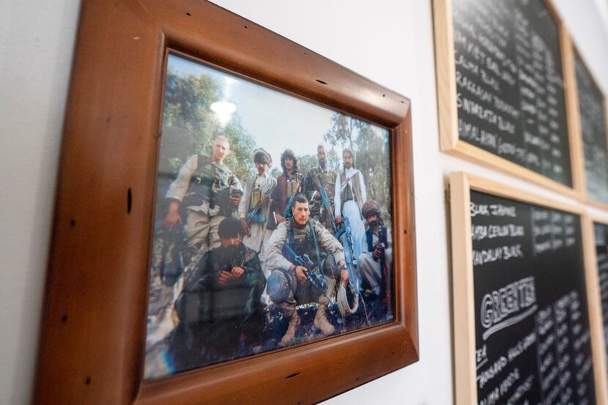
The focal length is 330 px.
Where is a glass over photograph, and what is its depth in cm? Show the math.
Position in the image: (263, 223)
Opposite edges: (252, 354), (272, 91)
Size in the image = sqrt((272 - 252)^2 + (354 - 91)^2) = 264 px
True size: about 19.5 cm
Depth = focal length * true size / size in the image = 330 * 19.5 / 264 = 24.4 cm
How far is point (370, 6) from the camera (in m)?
0.354
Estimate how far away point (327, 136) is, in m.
0.294
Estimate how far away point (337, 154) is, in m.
0.299
